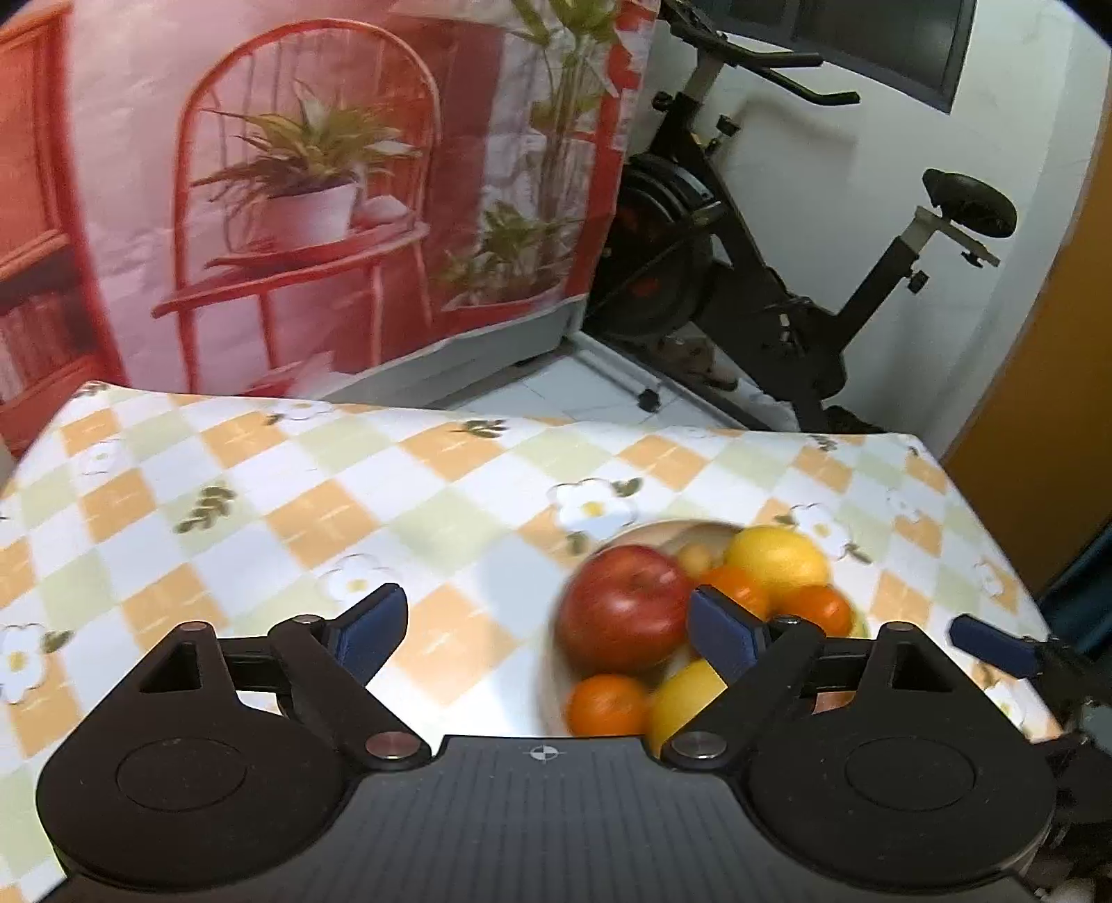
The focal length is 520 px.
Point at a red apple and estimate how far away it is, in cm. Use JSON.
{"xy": [623, 609], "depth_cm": 21.4}
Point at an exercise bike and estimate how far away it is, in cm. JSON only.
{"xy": [661, 280], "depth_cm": 119.4}
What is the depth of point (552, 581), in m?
0.288
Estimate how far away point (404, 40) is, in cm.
51.7
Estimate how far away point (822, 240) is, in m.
1.087
